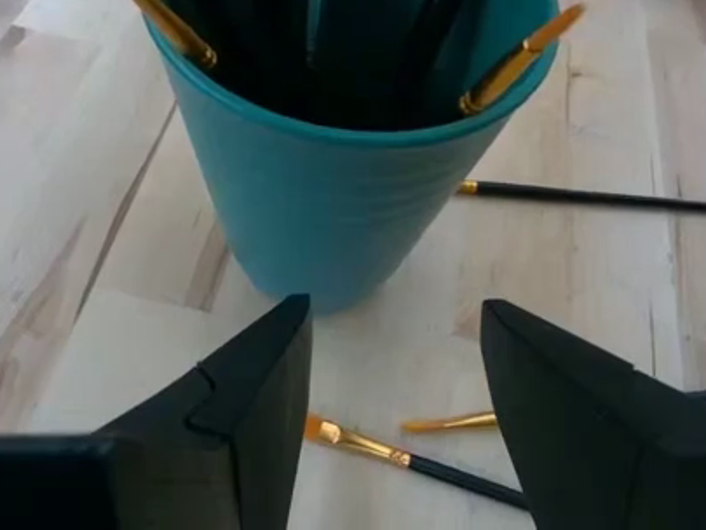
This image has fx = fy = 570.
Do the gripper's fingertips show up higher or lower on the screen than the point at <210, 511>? The gripper's fingertips are higher in the 2D image.
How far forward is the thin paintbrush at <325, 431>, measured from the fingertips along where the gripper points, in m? About 0.054m.
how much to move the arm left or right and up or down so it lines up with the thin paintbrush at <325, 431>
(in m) The move is 0.017m left and 0.072m down.
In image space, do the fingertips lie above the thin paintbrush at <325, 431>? Yes.
